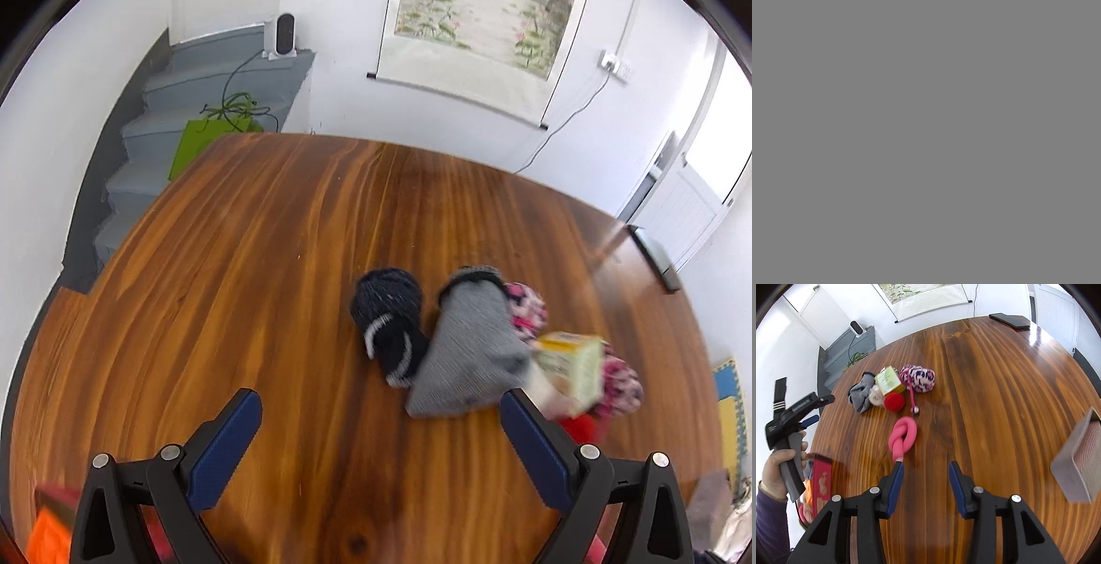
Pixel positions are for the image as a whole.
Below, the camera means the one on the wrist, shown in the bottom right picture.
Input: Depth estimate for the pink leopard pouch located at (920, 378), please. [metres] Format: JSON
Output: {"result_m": 0.225}
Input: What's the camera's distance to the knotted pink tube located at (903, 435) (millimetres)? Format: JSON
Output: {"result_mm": 221}
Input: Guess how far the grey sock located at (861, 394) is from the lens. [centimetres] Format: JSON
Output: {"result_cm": 27.2}
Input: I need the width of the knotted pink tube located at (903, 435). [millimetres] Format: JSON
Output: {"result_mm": 43}
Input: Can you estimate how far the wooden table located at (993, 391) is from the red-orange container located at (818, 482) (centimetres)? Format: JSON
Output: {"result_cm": 44.2}
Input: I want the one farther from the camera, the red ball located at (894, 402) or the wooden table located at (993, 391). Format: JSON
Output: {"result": "red ball"}
